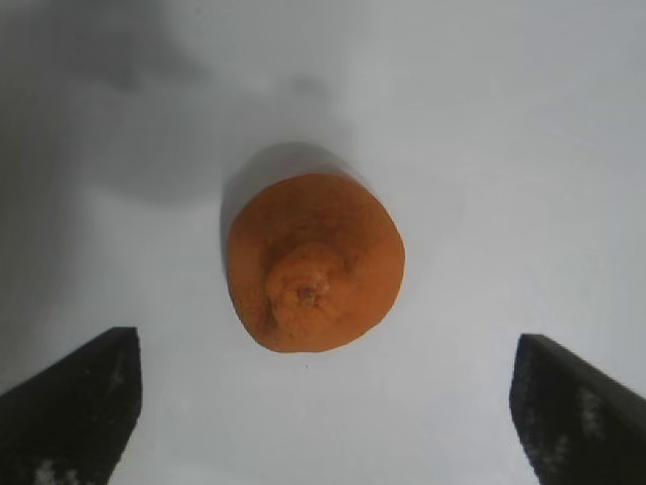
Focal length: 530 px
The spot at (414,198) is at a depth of 11.2 inches.
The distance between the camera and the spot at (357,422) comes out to 11.5 inches.
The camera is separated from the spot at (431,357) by 11.3 inches.
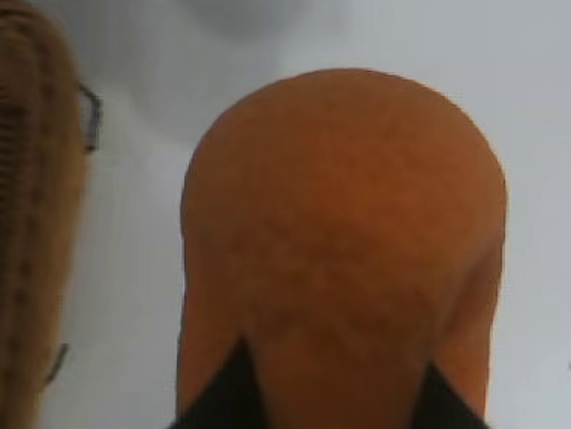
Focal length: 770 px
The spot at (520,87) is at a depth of 12.7 inches.
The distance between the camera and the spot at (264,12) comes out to 13.4 inches.
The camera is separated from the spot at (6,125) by 13.8 inches.
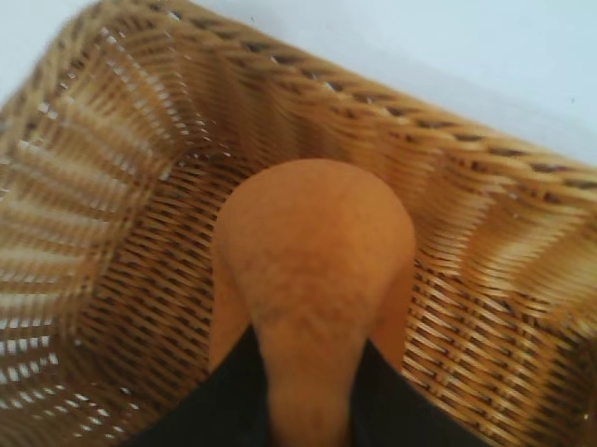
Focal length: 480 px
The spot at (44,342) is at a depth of 10.2 inches.
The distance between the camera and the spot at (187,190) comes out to 11.0 inches.
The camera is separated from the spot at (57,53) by 8.5 inches.
